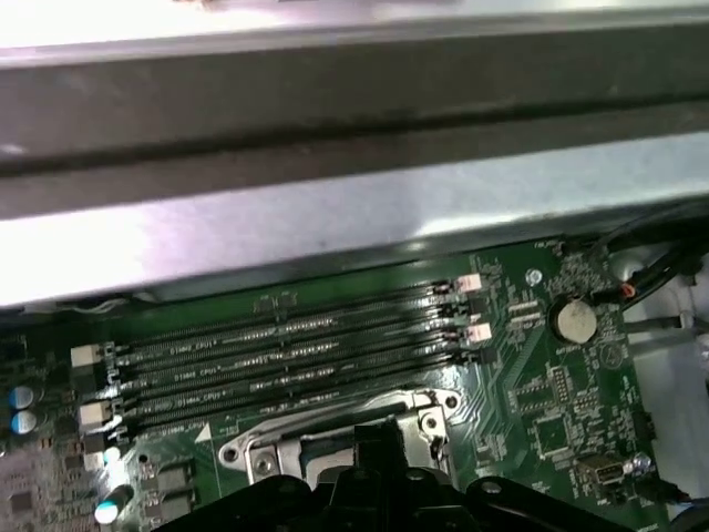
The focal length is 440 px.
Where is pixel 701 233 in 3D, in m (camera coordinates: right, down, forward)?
(0.186, -0.020, 0.232)

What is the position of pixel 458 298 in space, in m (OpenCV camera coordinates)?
(0.044, 0.012, 0.185)

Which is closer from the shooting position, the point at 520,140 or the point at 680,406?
the point at 520,140

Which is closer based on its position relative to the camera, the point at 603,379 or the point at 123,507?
the point at 123,507

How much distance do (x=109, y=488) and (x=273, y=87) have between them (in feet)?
0.60

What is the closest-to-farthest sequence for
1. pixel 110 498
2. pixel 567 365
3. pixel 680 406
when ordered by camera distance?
1. pixel 110 498
2. pixel 567 365
3. pixel 680 406

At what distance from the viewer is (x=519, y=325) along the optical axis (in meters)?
0.20

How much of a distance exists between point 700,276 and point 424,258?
163mm

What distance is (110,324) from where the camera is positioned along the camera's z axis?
0.17m

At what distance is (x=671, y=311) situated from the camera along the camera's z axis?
0.775 ft

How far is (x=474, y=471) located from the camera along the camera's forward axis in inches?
7.52

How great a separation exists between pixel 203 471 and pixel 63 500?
0.164 feet

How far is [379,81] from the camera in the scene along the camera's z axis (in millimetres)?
38

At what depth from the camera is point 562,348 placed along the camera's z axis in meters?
0.20

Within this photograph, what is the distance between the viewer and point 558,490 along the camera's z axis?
19.7 cm

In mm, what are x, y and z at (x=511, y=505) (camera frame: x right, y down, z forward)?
(35, 51, 95)

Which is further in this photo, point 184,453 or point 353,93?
point 184,453

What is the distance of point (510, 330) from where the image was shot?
0.657 feet

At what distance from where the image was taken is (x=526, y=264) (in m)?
0.20

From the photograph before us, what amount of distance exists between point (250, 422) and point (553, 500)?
11.6 centimetres

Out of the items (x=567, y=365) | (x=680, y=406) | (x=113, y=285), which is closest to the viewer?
(x=113, y=285)

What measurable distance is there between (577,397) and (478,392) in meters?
0.05

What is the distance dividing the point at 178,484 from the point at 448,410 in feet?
0.37
